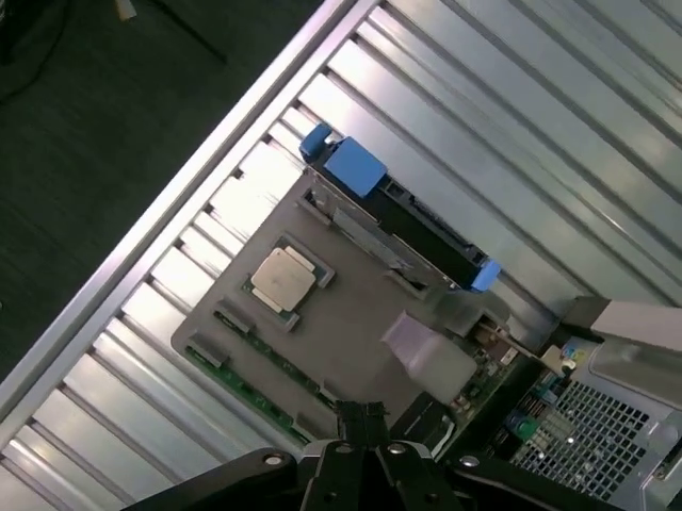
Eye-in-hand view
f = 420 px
Taking depth into account, what's the distance between the slatted metal worktop located at (512, 105) and the point at (65, 331)?
44.1cm
Taking depth into account, what's the distance between the point at (214, 220) and the square silver processor located at (282, 278)?
8.3cm
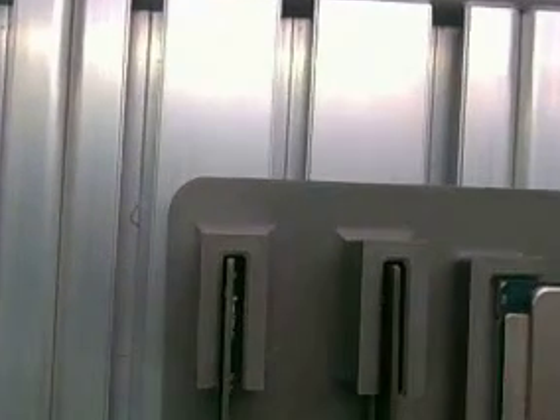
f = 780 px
Taking depth into account, what's the distance between the point at (486, 263) and the point at (553, 200)?
2.9cm
Taking depth into account, what's the distance between the point at (206, 381) and the ram located at (229, 353)?
0.8cm
